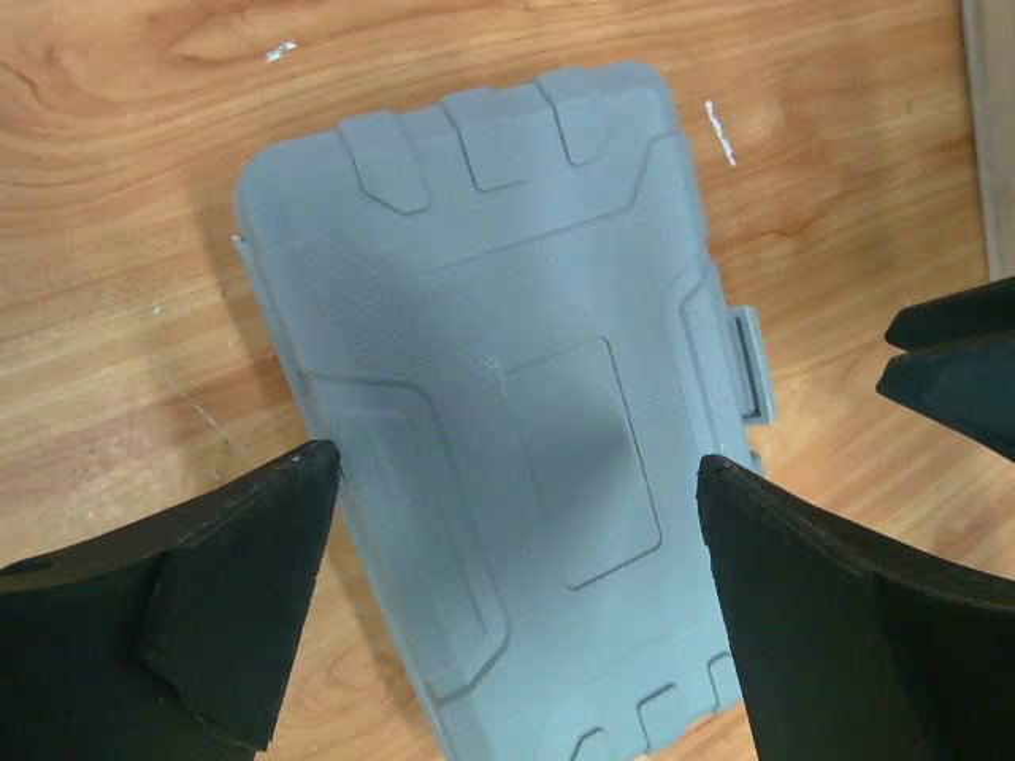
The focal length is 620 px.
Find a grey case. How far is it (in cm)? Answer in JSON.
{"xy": [484, 276], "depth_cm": 15.1}
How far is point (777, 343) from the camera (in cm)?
25.4
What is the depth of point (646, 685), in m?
0.18
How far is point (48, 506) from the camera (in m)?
0.16
